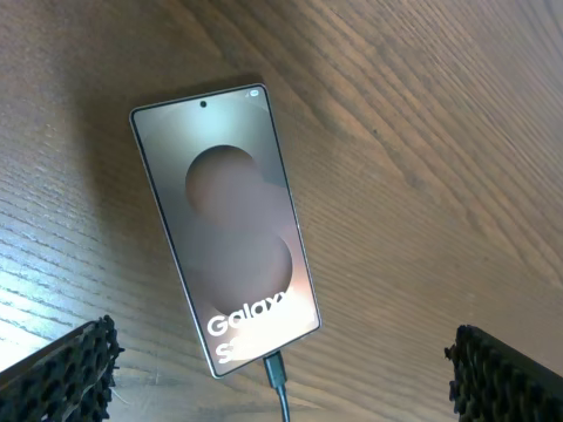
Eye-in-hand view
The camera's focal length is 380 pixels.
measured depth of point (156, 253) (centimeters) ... 21
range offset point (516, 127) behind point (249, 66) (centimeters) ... 12
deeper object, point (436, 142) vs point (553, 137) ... point (553, 137)
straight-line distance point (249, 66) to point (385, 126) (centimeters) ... 11
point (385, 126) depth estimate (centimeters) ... 28
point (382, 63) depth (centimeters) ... 27
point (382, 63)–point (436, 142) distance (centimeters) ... 8
